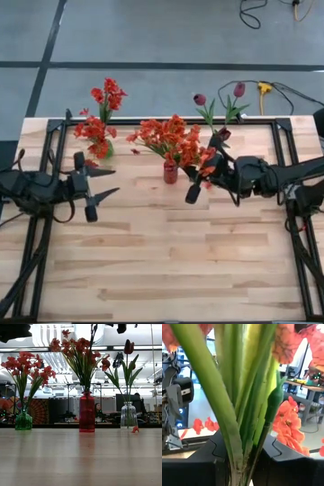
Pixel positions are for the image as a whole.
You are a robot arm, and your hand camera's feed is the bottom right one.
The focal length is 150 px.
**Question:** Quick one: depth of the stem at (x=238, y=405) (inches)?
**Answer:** Looking through the camera, the stem at (x=238, y=405) is about 2.6 inches away.

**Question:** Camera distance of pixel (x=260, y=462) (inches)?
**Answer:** Relative to the camera, pixel (x=260, y=462) sits at a depth of 2.9 inches.

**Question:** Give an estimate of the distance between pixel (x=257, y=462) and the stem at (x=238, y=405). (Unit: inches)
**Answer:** The estimated distance from the stem at (x=238, y=405) to pixel (x=257, y=462) is 1.3 inches.

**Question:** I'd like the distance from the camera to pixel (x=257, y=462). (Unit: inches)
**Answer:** Pixel (x=257, y=462) appears at a camera distance of 3.0 inches.

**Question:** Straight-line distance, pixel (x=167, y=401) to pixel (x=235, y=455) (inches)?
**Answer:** Measured in 3D, the distance from pixel (x=167, y=401) to pixel (x=235, y=455) is 11.0 inches.

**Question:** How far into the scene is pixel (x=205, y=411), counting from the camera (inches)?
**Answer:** The range from the camera to pixel (x=205, y=411) is 126.8 inches.

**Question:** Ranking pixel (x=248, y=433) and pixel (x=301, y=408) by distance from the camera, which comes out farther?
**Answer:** Comparing pixel (x=248, y=433) with pixel (x=301, y=408), the object at greater depth is pixel (x=301, y=408).

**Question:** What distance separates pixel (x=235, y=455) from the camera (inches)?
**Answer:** The range from the camera to pixel (x=235, y=455) is 2.6 inches.

